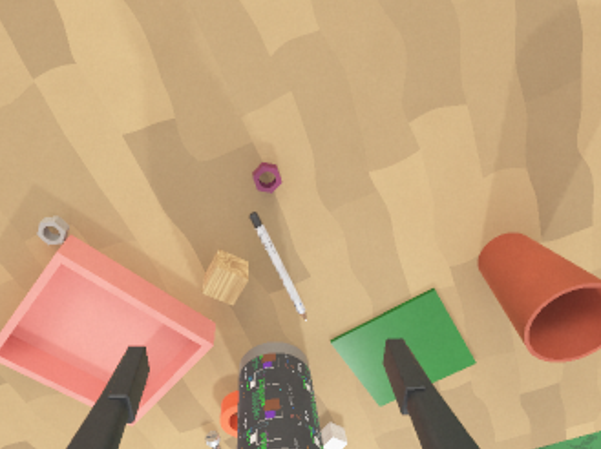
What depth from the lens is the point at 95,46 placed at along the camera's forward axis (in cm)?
28.3

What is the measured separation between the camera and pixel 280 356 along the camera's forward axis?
1.274 ft

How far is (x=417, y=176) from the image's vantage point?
35.0 centimetres

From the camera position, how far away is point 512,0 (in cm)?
30.5
